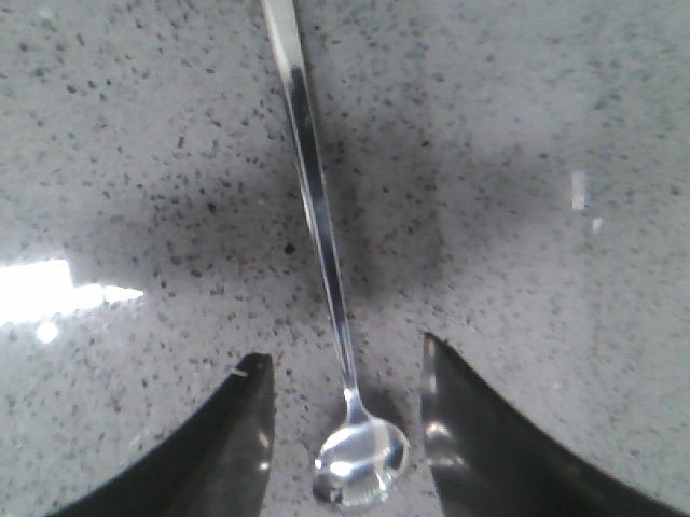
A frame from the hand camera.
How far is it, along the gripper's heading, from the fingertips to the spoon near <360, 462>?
The spoon near <360, 462> lies ahead of the gripper tips, along the gripper axis, by 5.4 cm.
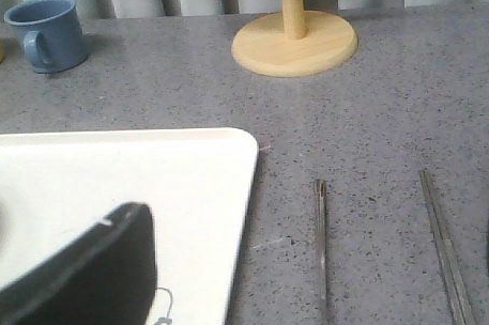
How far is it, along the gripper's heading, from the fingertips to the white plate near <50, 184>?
The white plate near <50, 184> lies ahead of the gripper tips, along the gripper axis, by 28.8 cm.
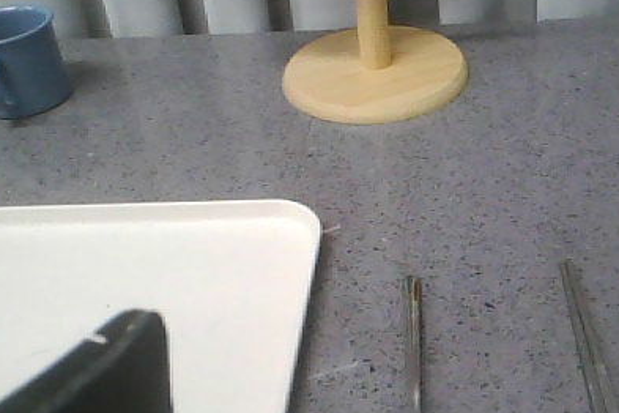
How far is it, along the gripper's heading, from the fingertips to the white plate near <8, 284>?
The white plate near <8, 284> lies ahead of the gripper tips, along the gripper axis, by 28.5 cm.
